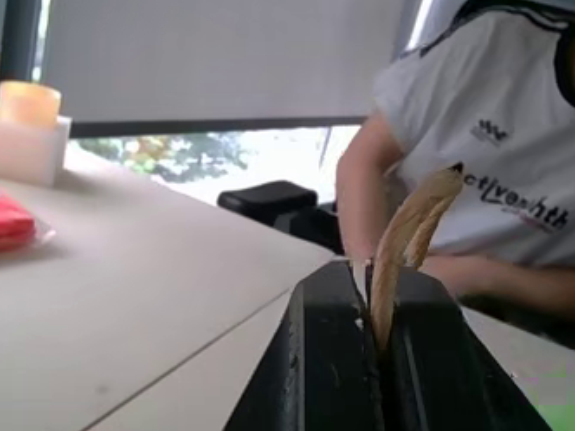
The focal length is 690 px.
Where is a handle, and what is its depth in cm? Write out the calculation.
Pixel: (407, 229)
Endpoints: (370, 320), (442, 170)
Apparent size = √((442 − 370)² + (320 − 170)²) = 166 px
Real size ≈ 2.0 cm
Depth = focal length × real size / apparent size = 690 × 2.0 / 166 = 8.3 cm
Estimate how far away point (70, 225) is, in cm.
62.9
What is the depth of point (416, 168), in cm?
92.5
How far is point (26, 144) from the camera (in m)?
0.65
